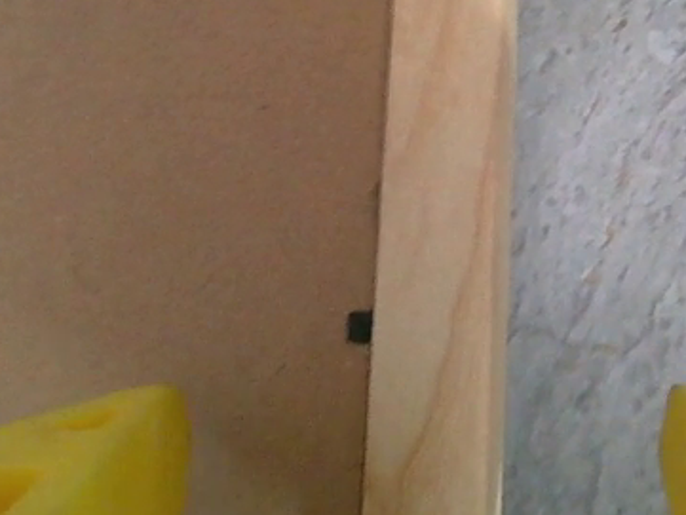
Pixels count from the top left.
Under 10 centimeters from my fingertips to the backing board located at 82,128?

yes

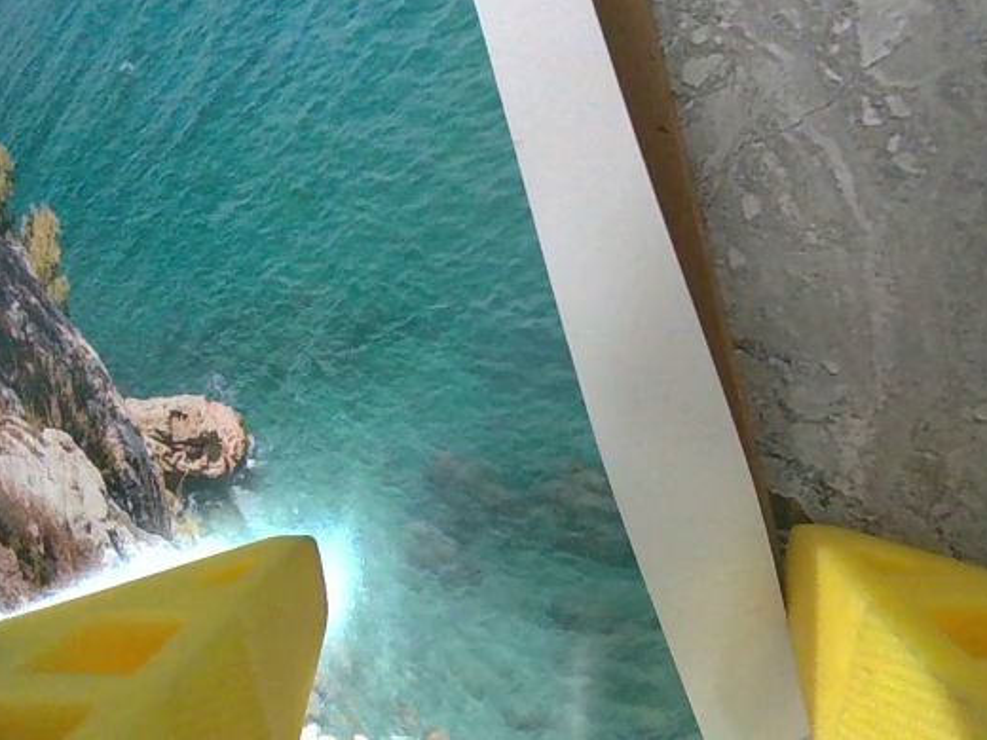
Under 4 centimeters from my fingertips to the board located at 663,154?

no

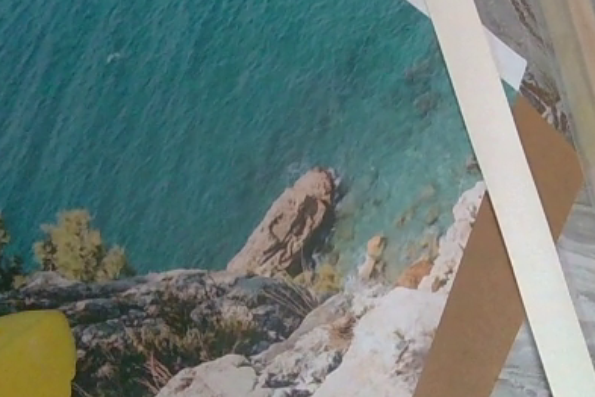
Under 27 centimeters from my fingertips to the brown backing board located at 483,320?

yes

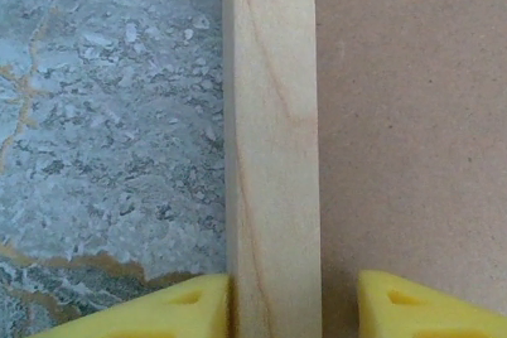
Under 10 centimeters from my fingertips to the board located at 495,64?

yes

